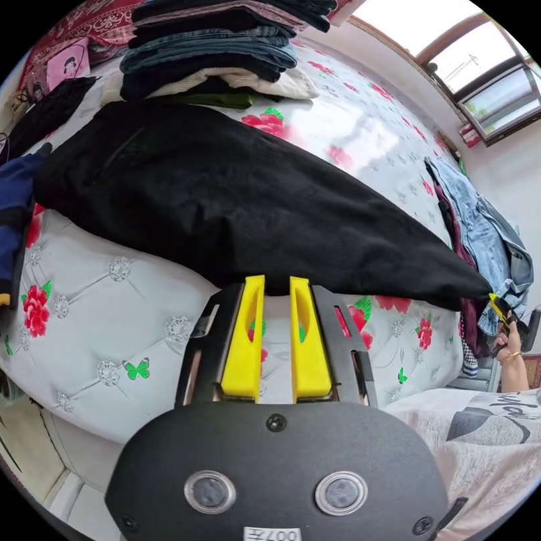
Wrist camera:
Which has more distance from the camera: the surface at 193,300 or the surface at 419,313?
The surface at 419,313

i need the depth for the surface at 160,316
I need it in meters. A rough figure will do.
0.21 m

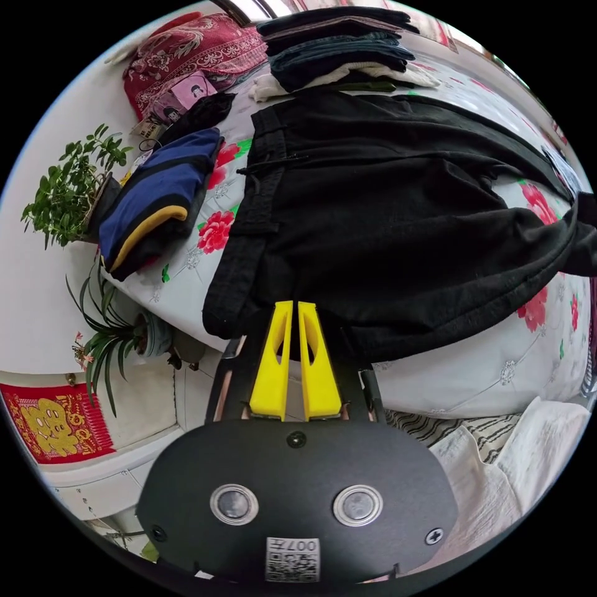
Which has more distance from the camera: the surface at 331,406 or the surface at 181,420?
The surface at 181,420

i need the depth for the surface at 392,191
I need it in meters. A rough figure will do.
0.16 m

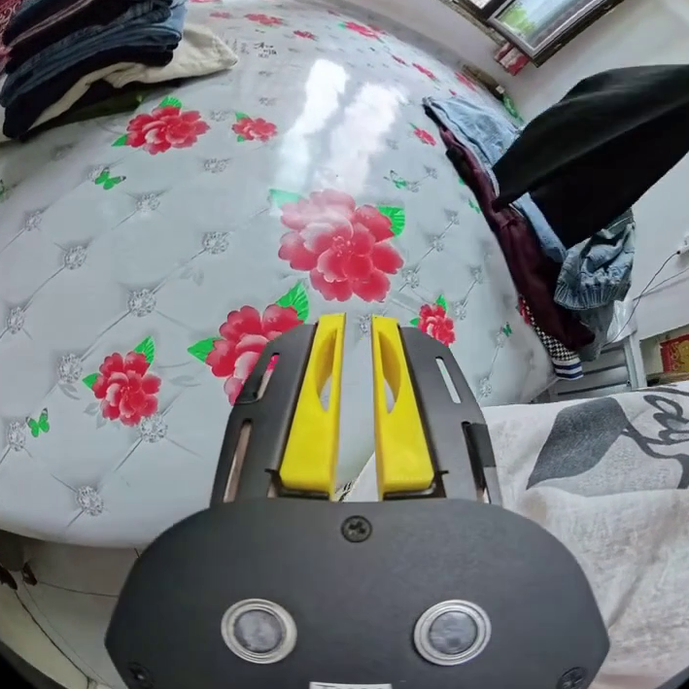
Which has more distance from the camera: the surface at 465,240 or the surface at 302,466?
The surface at 465,240

i need the depth for the surface at 350,275
I need it in meters. A rough figure will do.
0.40 m

